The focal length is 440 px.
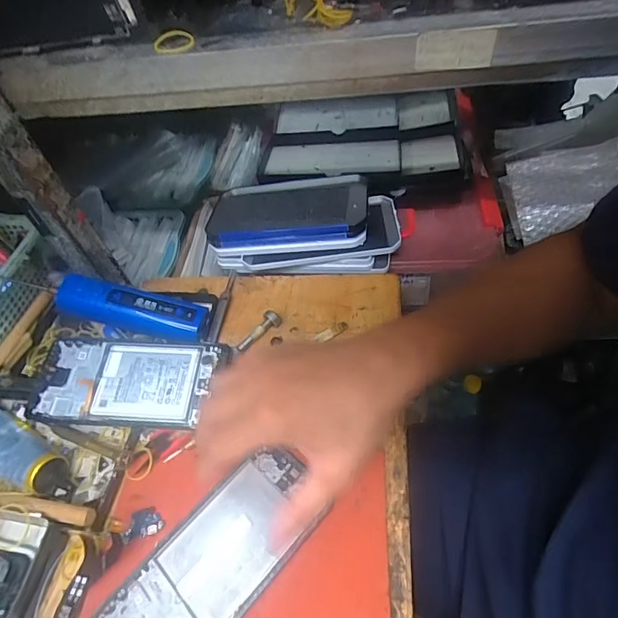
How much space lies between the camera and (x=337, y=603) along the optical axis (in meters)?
0.289

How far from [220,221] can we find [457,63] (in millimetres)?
287

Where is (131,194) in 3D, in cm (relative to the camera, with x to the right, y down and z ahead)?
(-28.5, -18.6, 71.2)

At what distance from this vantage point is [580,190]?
0.537 m

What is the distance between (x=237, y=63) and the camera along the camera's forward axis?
294 mm

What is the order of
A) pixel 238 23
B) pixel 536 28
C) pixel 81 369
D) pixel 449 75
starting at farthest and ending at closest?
pixel 81 369, pixel 238 23, pixel 449 75, pixel 536 28

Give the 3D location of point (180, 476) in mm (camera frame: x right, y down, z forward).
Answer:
(-100, 129, 354)

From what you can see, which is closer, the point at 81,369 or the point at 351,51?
the point at 351,51

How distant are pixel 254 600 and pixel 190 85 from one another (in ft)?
1.147

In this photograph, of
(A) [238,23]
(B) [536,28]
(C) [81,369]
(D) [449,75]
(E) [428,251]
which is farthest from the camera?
(E) [428,251]

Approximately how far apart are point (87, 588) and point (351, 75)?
39.2cm

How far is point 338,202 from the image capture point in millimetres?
469

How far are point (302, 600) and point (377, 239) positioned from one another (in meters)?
0.335

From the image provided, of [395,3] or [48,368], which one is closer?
[395,3]

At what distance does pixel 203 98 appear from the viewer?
320mm

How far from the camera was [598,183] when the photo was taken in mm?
530

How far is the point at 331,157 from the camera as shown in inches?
22.48

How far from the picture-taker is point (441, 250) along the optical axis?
1.616ft

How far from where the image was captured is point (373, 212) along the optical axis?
51.2 centimetres

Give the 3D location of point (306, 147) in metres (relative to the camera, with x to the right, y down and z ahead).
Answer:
(-0.003, -0.219, 0.586)

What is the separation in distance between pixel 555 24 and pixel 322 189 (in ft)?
0.917

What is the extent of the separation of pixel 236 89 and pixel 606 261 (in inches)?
12.50

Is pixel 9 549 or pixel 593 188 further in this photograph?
pixel 593 188
